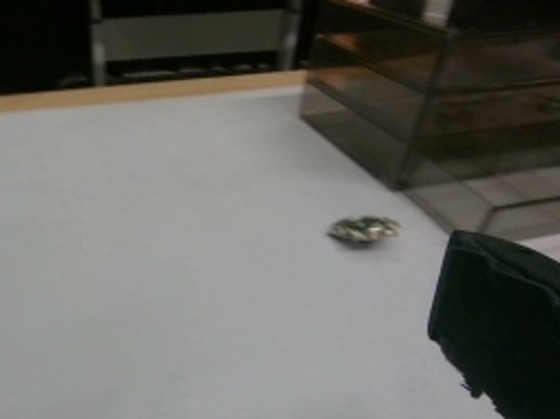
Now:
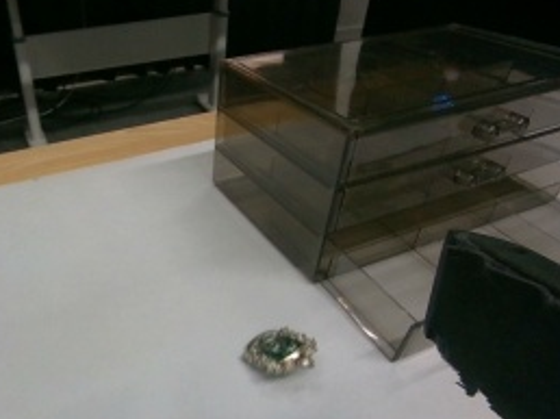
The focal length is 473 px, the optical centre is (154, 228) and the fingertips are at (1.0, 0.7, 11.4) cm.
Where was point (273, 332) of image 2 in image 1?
[357, 216]
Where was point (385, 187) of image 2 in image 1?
[472, 110]
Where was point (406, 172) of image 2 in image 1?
[497, 91]
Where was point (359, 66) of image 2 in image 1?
[455, 5]
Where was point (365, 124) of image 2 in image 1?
[463, 33]
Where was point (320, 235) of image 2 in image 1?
[405, 143]
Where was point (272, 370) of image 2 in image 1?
[356, 237]
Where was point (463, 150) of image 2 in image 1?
[552, 78]
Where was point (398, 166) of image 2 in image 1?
[489, 84]
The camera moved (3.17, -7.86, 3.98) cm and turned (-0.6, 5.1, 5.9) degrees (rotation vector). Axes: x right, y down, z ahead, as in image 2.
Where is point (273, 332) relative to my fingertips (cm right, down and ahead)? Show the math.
In image 1: (357, 216)
Lens distortion: small
With the camera's turn undone = (357, 216) rotated by (0.6, -5.1, -5.9) degrees = (307, 194)
Shift in y = 194 − 332 = -138 px
Pixels from centre = 194 − 228 = -34 px
Depth = (focal length × move down − pixels from centre × move ahead) / shift = (473 × (-7.86) − (-34) × 3.98) / (-138) = (-3717.78 − (-135.32)) / (-138) = -3582.46 / (-138) = 26.0 cm
Right of the camera = (x − centre x) × depth / focal length = (273 − 154) × 26.0 / 473 = 6.5 cm
Down from the camera = (y − centre y) × depth / focal length = (332 − 228) × 26.0 / 473 = 5.7 cm
Offset = (right, down, depth) − fingertips = (6.5, 5.7, 26.0) − (1.0, 0.7, 11.4) = (5.5, 5.0, 14.6) cm
Would closing now pinch that exact spot? no
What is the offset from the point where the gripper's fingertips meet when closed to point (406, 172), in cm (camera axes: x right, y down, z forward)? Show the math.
In image 1: (497, 91)
Lens distortion: small
With the camera's turn undone = (497, 91) rotated by (0.6, -5.1, -5.9) degrees = (423, 63)
Shift in y = 63 − 172 = -109 px
Pixels from centre = 63 − 228 = -165 px
Depth = (focal length × move down − pixels from centre × move ahead) / shift = (473 × (-7.86) − (-165) × 3.98) / (-109) = (-3717.78 − (-656.7)) / (-109) = -3061.08 / (-109) = 28.1 cm
Right of the camera = (x − centre x) × depth / focal length = (406 − 154) × 28.1 / 473 = 15.0 cm
Down from the camera = (y − centre y) × depth / focal length = (172 − 228) × 28.1 / 473 = -3.3 cm
Offset = (right, down, depth) − fingertips = (15.0, -3.3, 28.1) − (1.0, 0.7, 11.4) = (14.0, -4.0, 16.7) cm
Would closing now pinch that exact spot? no
